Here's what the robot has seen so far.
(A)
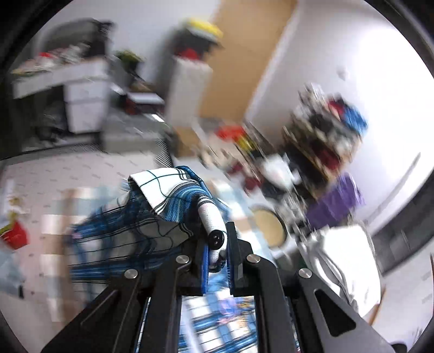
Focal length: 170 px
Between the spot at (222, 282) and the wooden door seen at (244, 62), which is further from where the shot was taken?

wooden door seen at (244, 62)

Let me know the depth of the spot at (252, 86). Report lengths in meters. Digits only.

1.76

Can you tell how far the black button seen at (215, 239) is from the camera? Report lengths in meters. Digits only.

0.09

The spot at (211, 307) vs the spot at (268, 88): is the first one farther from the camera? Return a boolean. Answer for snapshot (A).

False

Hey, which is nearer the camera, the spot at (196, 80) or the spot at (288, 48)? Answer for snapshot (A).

spot at (196, 80)

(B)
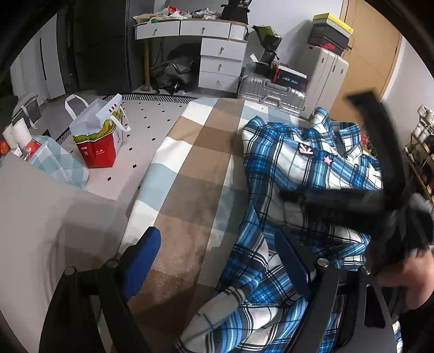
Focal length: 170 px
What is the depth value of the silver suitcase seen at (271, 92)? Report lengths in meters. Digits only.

0.89

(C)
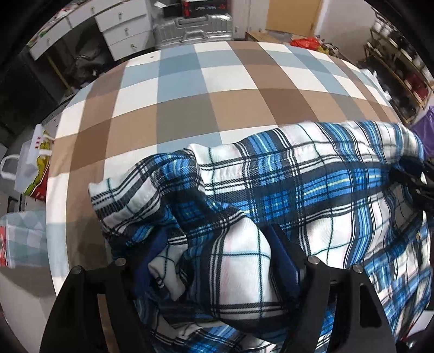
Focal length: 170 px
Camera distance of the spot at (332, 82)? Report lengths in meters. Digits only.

0.18

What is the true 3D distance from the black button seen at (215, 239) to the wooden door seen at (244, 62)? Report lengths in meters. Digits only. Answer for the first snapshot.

1.98

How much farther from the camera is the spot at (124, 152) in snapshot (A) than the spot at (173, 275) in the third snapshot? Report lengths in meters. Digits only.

1.02

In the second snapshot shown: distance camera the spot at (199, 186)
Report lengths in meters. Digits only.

0.20

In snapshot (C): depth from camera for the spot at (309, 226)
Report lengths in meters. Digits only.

0.10

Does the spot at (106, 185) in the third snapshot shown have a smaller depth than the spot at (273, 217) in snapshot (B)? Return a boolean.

True

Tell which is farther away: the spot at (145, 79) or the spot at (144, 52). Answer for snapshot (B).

spot at (145, 79)

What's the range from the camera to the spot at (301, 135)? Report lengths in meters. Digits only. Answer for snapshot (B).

0.27

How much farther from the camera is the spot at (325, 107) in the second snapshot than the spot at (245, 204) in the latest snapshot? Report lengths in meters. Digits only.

0.90

